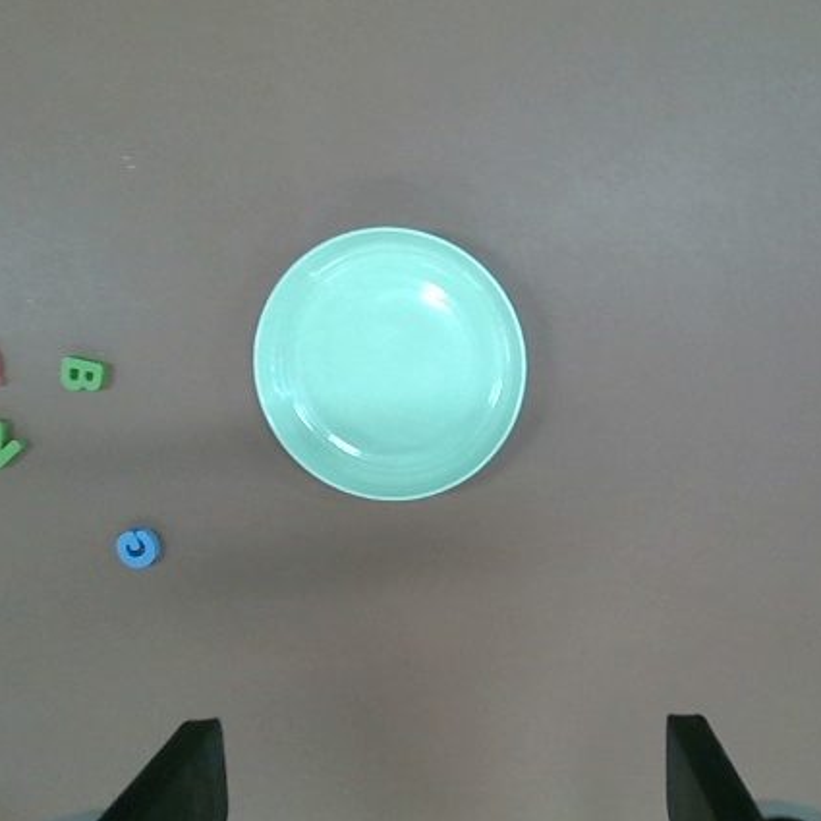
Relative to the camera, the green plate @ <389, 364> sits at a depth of 0.56 m.
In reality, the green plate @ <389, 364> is 0.20 m wide.
